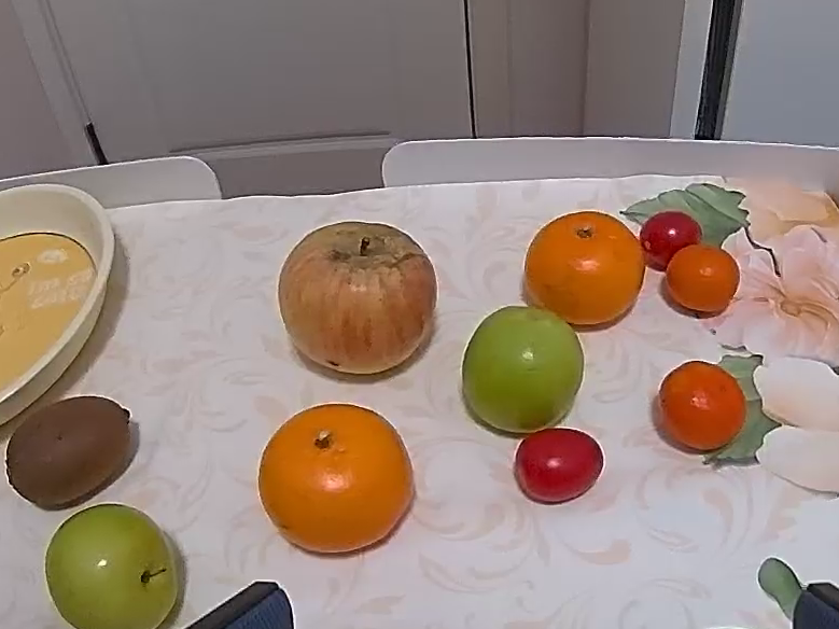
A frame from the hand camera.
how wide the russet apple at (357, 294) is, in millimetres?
It measures about 72 mm.
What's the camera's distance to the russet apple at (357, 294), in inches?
13.3 in.
